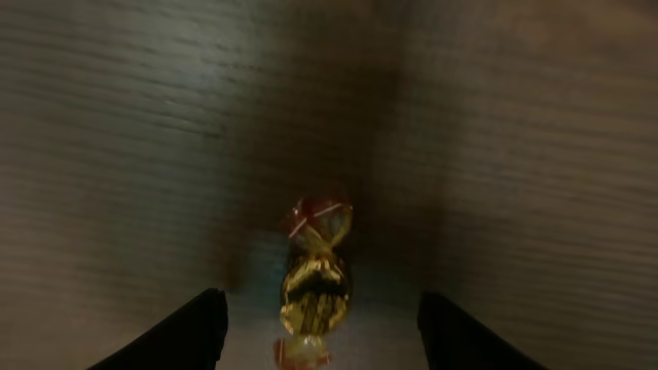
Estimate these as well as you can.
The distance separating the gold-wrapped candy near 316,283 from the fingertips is 0.008 meters.
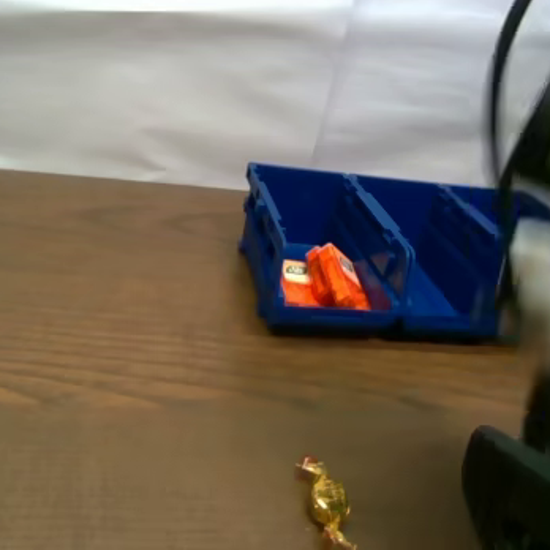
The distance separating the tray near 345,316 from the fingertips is 0.301 meters.
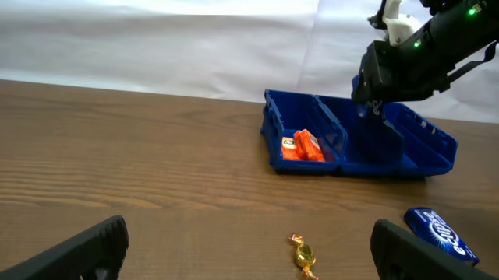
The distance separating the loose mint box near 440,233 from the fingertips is 0.322 meters.
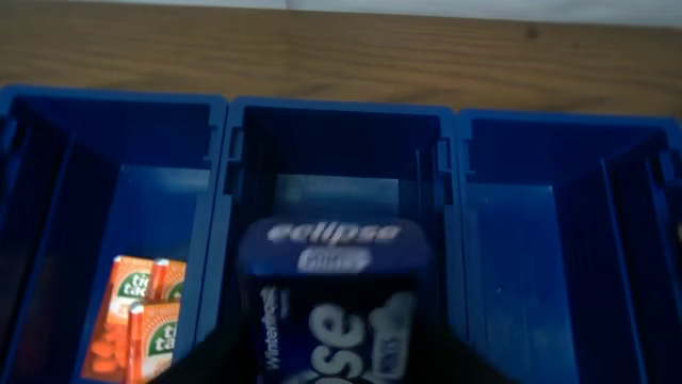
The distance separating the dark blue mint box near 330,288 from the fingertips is 0.043 meters.
